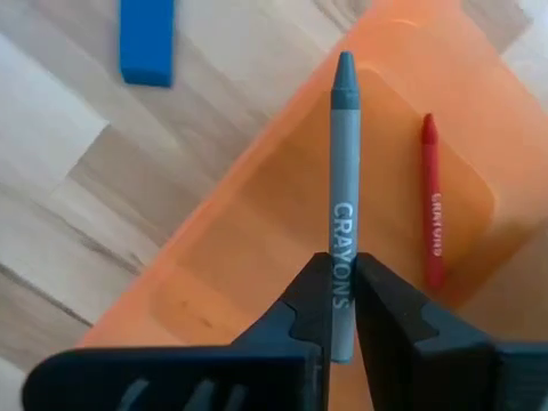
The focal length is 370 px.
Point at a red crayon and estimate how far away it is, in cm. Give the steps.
Pixel: (432, 187)
Edge pixels: (430, 114), (434, 289)
Apparent size = √((434 - 430)² + (289 - 114)²) = 175 px
Physical size ≈ 9.0 cm
Depth = focal length × physical size / apparent size = 370 × 9.0 / 175 = 19.0 cm
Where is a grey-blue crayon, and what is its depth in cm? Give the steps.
Pixel: (345, 90)
Edge pixels: (342, 362), (346, 52)
Apparent size = √((346 - 342)² + (362 - 52)²) = 310 px
Physical size ≈ 8.4 cm
Depth = focal length × physical size / apparent size = 370 × 8.4 / 310 = 10.0 cm
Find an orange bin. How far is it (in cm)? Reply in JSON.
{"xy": [434, 64], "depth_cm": 17.1}
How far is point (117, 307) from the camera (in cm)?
18.7
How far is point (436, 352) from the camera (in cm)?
5.6
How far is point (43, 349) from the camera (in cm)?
19.0
